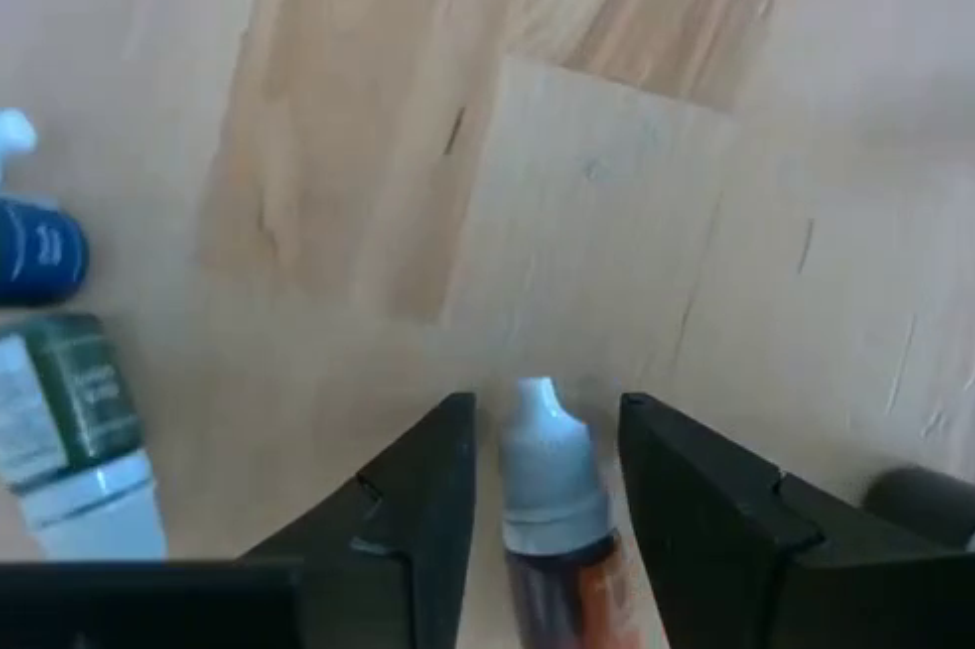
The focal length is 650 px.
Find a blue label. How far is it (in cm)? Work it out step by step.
Location: (32, 270)
Opposite edges: (17, 304), (29, 205)
Apparent span = √((29 − 17)² + (304 − 205)²) = 100 px
Real span ≈ 1.5 cm
Depth = focal length × real span ÷ apparent span = 650 × 1.5 ÷ 100 = 9.8 cm
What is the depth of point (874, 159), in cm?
11.6
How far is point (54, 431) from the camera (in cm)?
9.0
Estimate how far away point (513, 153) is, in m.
0.113
